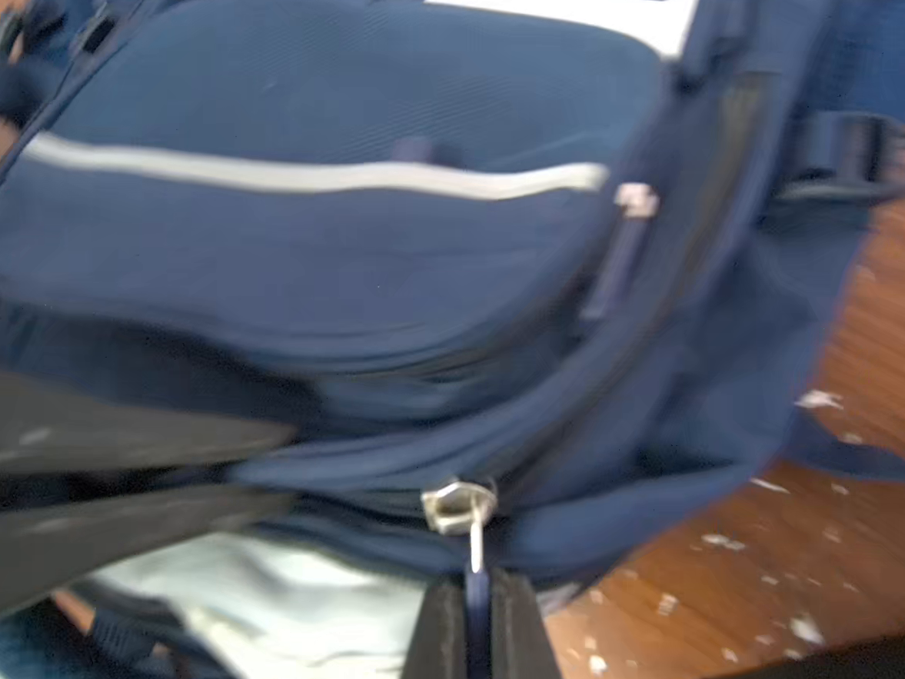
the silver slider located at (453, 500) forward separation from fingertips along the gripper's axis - 0.020 meters
